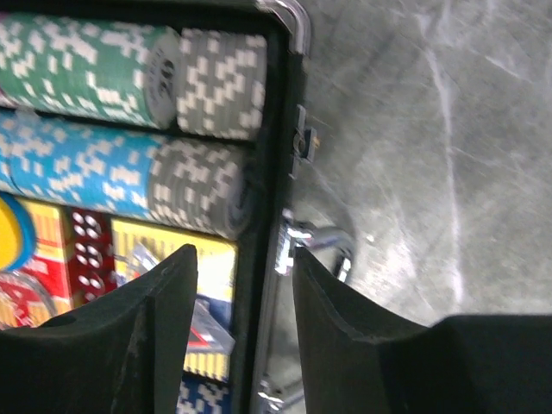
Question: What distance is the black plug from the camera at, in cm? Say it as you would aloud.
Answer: Not in view

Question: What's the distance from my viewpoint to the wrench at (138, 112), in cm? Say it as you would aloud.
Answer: No wrench visible

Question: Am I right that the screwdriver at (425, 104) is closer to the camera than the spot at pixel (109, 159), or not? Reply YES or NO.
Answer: Not in frame

Question: silver handle visible? Reply YES or NO.
Answer: YES

Question: Depth estimate for the card deck at (217, 263), please. [cm] Say it as you would aloud.
Answer: Eighteen centimetres

Question: Checking: how far is the spot at pixel (347, 81) from my camera right now, in cm? Say it as you would aloud.
Answer: Seventeen centimetres

